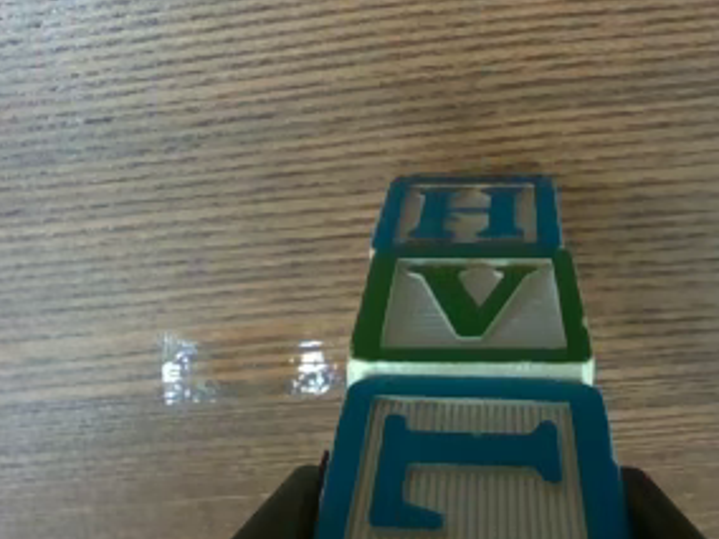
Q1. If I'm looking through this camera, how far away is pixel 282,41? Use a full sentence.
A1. Along the camera's viewing axis, pixel 282,41 is 14.2cm out.

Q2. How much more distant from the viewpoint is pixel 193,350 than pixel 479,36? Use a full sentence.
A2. Seen from the camera, pixel 193,350 lies further off than pixel 479,36 by about 3.8cm.

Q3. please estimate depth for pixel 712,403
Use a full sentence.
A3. From where the picture was taken, pixel 712,403 is about 16.9cm away.

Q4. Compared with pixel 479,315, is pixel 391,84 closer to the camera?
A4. no

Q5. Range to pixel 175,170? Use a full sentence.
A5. Seen from the camera, pixel 175,170 lies at a depth of 15.7cm.

